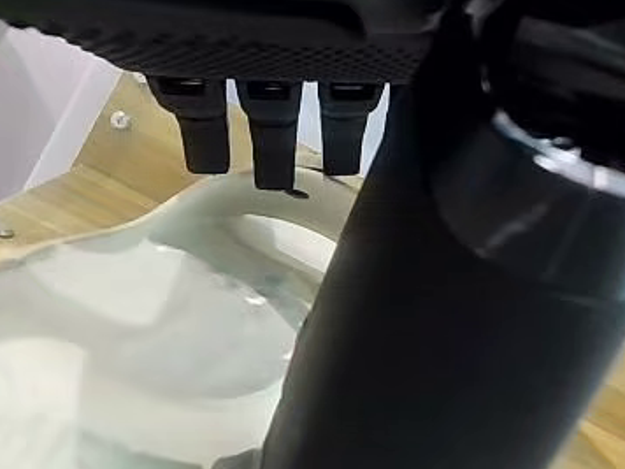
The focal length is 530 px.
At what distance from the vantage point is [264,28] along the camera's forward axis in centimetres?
6.2

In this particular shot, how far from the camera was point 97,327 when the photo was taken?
0.156 m

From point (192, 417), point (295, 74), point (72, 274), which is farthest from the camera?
point (72, 274)

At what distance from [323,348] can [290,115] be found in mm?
91

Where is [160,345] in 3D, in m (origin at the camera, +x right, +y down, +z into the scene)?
(-0.043, 0.031, 0.157)

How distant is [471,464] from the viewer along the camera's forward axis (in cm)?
7.0

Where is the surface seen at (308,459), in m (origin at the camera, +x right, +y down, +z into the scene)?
(0.000, 0.032, 0.081)

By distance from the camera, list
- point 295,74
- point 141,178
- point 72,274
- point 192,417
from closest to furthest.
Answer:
point 295,74, point 192,417, point 72,274, point 141,178

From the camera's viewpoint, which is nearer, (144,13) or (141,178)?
(144,13)

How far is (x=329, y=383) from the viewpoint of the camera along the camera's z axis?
7.6 cm

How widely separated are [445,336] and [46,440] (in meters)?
0.106

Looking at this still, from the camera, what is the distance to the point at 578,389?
0.063 meters

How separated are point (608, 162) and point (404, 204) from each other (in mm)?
24

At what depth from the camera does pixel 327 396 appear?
0.076 metres

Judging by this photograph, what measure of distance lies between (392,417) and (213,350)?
101 mm

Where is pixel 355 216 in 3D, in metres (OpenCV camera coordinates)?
(0.006, -0.002, 0.072)

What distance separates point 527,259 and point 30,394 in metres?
0.124

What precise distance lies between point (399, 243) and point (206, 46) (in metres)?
0.036

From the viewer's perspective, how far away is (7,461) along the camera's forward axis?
12.4 centimetres

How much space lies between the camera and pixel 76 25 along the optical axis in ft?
0.202

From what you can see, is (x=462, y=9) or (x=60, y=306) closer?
(x=462, y=9)

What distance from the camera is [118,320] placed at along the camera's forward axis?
162 mm

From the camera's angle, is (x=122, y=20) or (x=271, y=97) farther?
(x=271, y=97)
